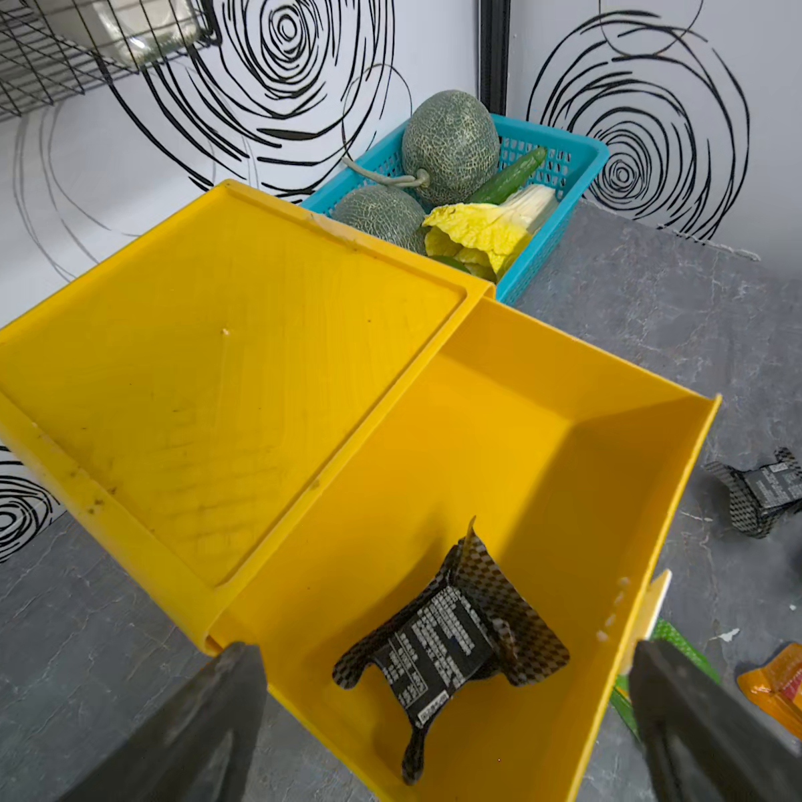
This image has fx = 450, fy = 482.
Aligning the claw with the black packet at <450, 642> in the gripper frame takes 2 mm to the right and 78 mm down.
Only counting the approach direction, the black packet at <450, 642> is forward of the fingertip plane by 62 mm.
